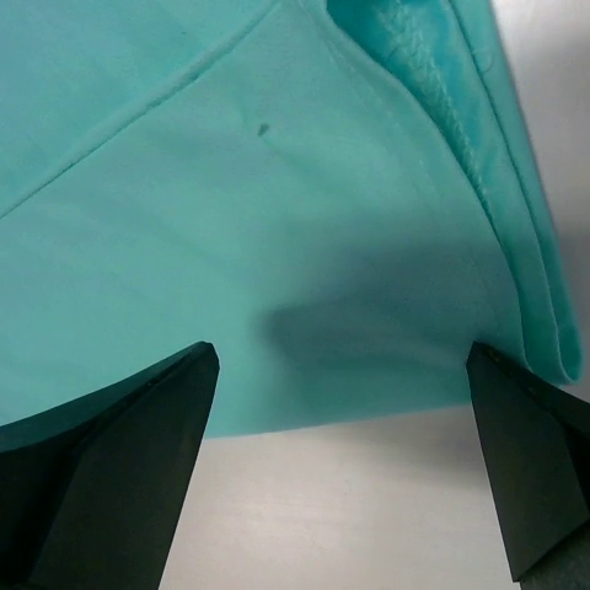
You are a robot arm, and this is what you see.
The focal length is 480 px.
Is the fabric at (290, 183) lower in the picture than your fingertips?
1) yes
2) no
2) no
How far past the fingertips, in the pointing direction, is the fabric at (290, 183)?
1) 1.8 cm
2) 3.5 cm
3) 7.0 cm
2) 3.5 cm
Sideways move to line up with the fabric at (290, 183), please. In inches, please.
0.6 in left.
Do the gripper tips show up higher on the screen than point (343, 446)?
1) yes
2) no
1) yes
